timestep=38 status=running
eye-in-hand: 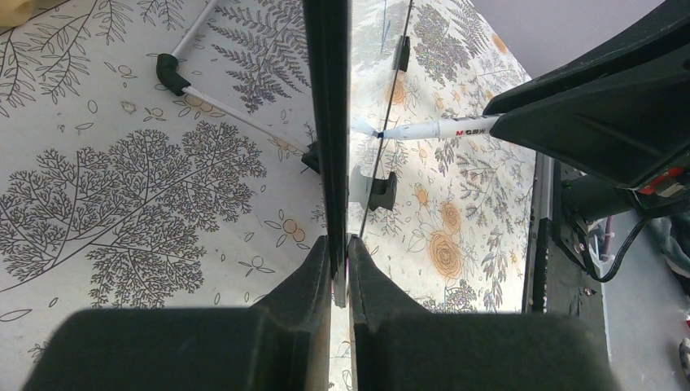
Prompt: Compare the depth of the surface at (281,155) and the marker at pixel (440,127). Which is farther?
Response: the surface at (281,155)

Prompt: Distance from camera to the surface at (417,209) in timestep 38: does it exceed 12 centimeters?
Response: yes

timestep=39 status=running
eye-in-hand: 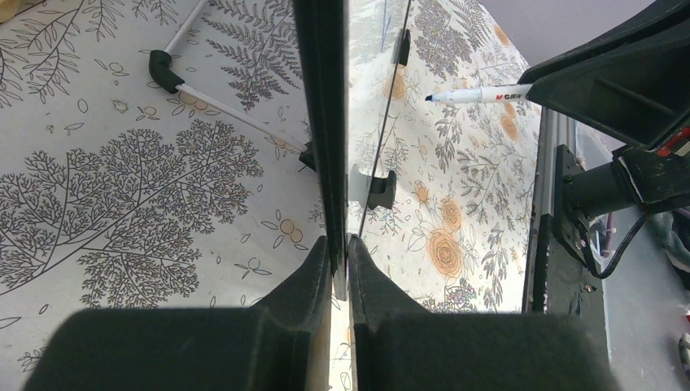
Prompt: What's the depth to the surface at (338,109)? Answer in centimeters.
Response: 6.1 centimeters

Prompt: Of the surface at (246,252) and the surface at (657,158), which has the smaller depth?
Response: the surface at (246,252)

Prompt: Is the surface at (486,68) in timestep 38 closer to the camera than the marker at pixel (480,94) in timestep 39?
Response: no

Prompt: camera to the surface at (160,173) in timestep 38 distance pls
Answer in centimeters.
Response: 18.2 centimeters

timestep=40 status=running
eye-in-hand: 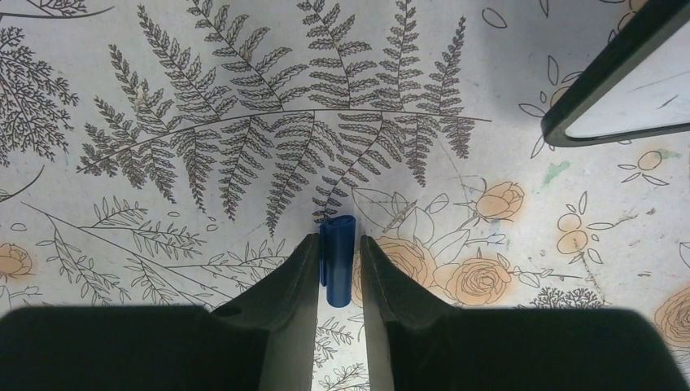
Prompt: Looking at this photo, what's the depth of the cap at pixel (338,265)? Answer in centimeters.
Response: 14.7 centimeters

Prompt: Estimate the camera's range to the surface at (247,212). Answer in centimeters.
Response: 14.7 centimeters

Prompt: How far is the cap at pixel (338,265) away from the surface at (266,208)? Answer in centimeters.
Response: 3.9 centimeters

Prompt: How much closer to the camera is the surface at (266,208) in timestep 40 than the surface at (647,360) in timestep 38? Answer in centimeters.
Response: 31.5 centimeters

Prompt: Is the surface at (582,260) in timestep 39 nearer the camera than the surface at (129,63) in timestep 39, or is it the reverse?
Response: the surface at (129,63) in timestep 39

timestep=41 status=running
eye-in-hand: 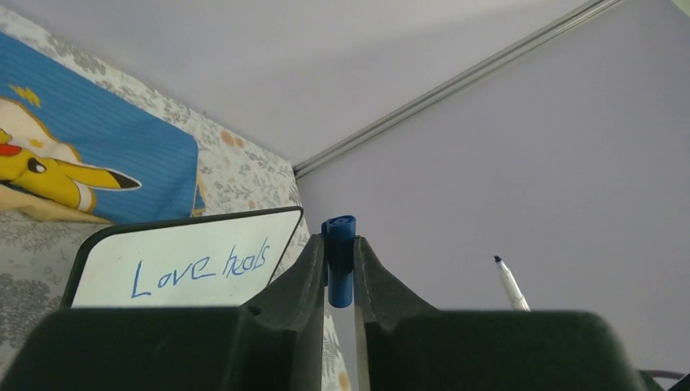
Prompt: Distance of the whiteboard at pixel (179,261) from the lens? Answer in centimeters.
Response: 33.2 centimeters

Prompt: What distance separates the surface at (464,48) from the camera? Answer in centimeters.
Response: 79.6 centimeters

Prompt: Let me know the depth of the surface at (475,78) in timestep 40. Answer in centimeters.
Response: 12.4 centimeters

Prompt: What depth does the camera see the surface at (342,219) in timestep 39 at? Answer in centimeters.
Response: 9.1 centimeters

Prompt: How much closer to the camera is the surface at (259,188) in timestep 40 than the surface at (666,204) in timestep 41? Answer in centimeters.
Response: 51.1 centimeters

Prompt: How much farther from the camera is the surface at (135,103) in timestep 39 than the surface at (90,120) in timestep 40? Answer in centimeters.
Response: 5.1 centimeters

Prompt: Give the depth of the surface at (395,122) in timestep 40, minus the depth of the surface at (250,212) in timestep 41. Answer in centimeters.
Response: -26.5 centimeters

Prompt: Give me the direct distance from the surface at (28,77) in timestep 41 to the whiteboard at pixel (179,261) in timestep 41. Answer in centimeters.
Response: 33.1 centimeters

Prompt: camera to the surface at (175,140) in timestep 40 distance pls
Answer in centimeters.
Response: 13.5 centimeters

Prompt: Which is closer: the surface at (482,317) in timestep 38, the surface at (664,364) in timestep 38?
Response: the surface at (482,317) in timestep 38

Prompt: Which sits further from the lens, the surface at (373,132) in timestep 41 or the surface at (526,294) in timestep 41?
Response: the surface at (373,132) in timestep 41

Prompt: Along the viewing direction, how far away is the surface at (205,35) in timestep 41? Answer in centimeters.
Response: 58.4 centimeters

